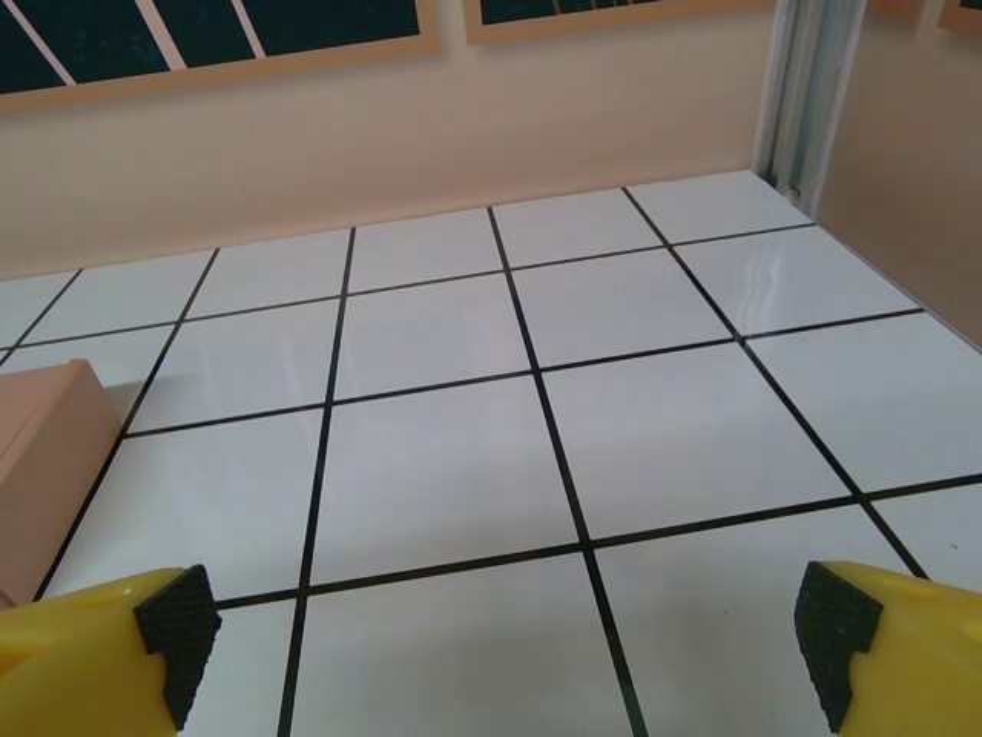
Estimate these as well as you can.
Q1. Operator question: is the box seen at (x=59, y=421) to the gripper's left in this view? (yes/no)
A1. Yes

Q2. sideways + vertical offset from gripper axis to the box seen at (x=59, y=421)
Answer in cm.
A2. It's 18.0 centimeters left and 5.5 centimeters down.

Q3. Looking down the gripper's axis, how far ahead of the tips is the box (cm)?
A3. Around 14.3 centimeters forward.

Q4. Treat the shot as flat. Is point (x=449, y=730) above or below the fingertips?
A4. In the shot, point (x=449, y=730) is below the fingertips.

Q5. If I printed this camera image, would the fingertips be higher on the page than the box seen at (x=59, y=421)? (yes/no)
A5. No.

